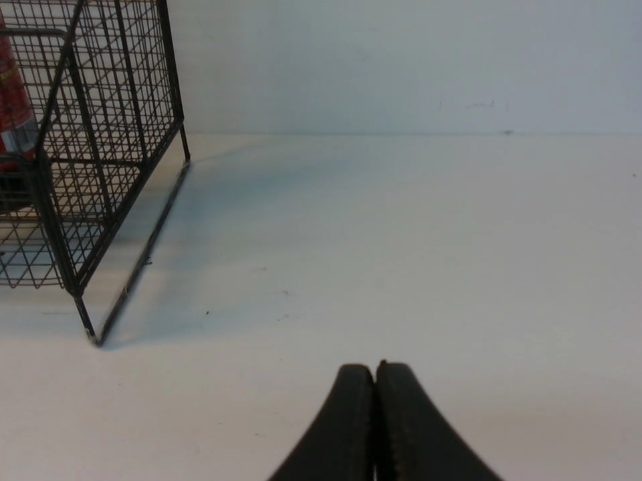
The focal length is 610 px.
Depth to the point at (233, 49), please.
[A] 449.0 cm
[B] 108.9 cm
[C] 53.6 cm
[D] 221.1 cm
[C]
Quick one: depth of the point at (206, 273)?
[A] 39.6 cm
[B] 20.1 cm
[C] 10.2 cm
[A]
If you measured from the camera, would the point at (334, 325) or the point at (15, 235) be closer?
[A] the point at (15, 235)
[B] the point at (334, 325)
[B]
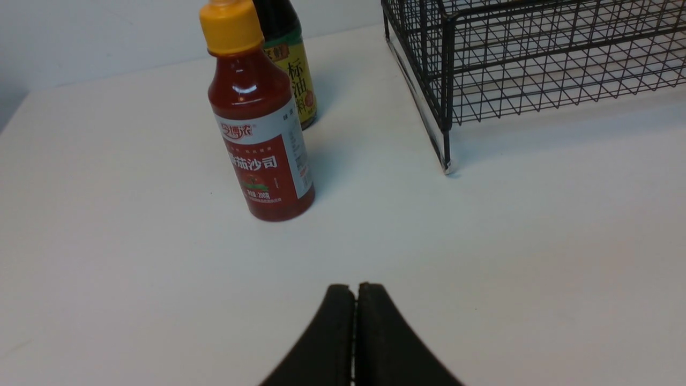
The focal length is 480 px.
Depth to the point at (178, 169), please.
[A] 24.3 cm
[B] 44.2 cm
[B]
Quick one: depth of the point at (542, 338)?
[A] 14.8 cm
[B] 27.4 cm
[B]
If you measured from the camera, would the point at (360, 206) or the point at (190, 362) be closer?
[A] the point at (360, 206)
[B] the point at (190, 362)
[B]
